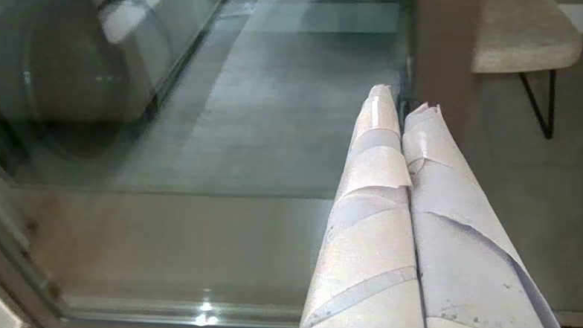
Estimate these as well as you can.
1. How far away does the spot at pixel (71, 259) sit from the point where this was shot?
Options: 38.4 cm | 123.3 cm | 68.8 cm
123.3 cm
2. How far away does the spot at pixel (233, 303) sit from the point where this was shot?
Options: 128.9 cm | 242.4 cm
128.9 cm
3. How far away does the spot at pixel (60, 202) sit from the point where this was shot?
Options: 107.8 cm | 60.1 cm | 193.6 cm
107.8 cm
4. How far away does the spot at pixel (215, 261) sit from the point where this was shot?
Options: 73.2 cm | 115.0 cm
115.0 cm
5. How far away does the spot at pixel (382, 74) sit from the point where this was shot?
Options: 47.0 cm | 162.3 cm | 107.4 cm | 71.1 cm
71.1 cm
6. How far away does the spot at pixel (68, 143) sit from the point where this was shot?
Options: 47.9 cm | 187.6 cm | 94.8 cm
94.8 cm
